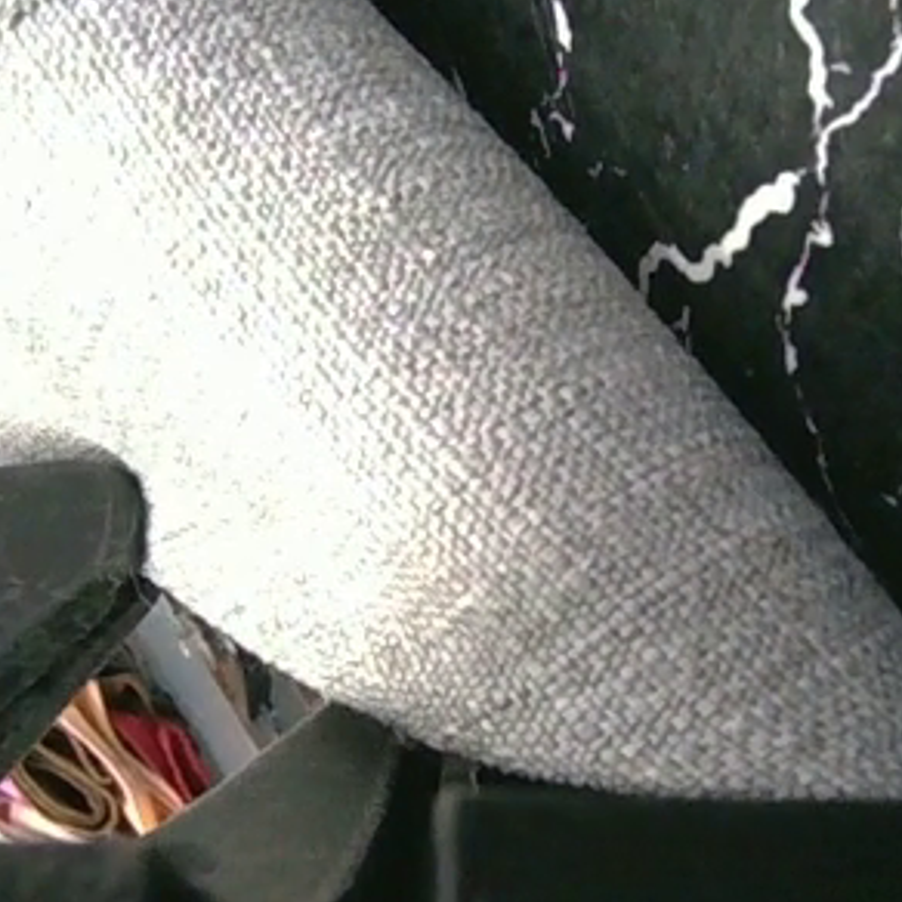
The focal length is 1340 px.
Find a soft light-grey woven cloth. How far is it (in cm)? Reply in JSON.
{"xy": [236, 270], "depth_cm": 9.9}
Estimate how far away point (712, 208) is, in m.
0.099
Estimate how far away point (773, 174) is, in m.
0.091
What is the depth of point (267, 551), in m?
0.104
